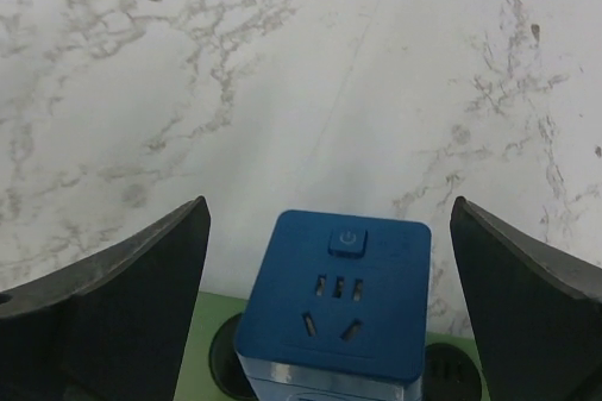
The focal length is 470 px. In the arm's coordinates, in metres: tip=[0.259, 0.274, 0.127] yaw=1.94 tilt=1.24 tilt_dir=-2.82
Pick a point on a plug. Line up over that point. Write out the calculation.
Plug: pixel (337, 307)
Where the gripper would land: (319, 227)
Offset right in the picture: about 0.004 m
Offset up in the picture: about -0.028 m
Picture right, in the arm's axes = (cos(yaw), sin(yaw)) = (cos(1.94), sin(1.94)) = (-0.361, 0.933)
Picture up, in the arm's axes = (-sin(yaw), cos(yaw)) = (-0.933, -0.361)
Move = offset right * picture right + offset up * picture up = 0.004 * (-0.361, 0.933) + (-0.028) * (-0.933, -0.361) = (0.025, 0.014) m
Target = tip + move = (0.259, 0.274) + (0.025, 0.014) = (0.284, 0.288) m
Length of the move = sqrt(0.025^2 + 0.014^2) = 0.029 m
Lined up before moving (within 0.02 m)? 0.029 >= 0.02, so no
